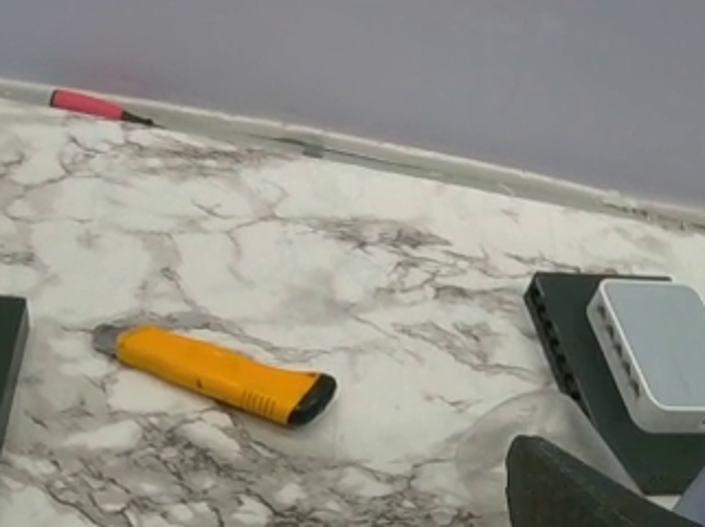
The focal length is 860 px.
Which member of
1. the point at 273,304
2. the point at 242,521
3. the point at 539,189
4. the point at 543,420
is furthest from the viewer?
the point at 539,189

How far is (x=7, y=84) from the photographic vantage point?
2.217 feet

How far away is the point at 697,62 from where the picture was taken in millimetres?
658

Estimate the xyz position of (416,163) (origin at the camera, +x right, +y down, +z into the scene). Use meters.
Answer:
(0.049, -0.078, 0.701)

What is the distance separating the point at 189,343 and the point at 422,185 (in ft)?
0.849

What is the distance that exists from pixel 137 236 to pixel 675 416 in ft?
1.151

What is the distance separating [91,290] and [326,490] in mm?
196

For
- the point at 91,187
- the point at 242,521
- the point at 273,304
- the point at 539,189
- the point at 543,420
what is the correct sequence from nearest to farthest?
the point at 242,521 → the point at 543,420 → the point at 273,304 → the point at 91,187 → the point at 539,189

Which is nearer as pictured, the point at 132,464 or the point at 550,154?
the point at 132,464

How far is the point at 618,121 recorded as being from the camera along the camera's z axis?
69.2cm

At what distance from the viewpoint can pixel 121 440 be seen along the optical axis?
0.451 meters

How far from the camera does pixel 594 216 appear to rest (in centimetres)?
68.7

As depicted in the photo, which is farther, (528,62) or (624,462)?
(528,62)

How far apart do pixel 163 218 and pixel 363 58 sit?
7.94 inches

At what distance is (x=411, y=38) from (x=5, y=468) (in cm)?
42.0

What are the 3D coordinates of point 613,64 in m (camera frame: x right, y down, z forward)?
(0.190, -0.144, 0.662)

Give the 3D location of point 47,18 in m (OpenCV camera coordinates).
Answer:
(-0.234, -0.187, 0.661)

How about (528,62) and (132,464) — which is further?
(528,62)

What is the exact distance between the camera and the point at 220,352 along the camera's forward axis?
0.485 metres

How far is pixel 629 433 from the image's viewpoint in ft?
1.613

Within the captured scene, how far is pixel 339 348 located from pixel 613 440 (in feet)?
0.551

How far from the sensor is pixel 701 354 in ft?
1.706

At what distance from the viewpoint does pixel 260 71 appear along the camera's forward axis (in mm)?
682
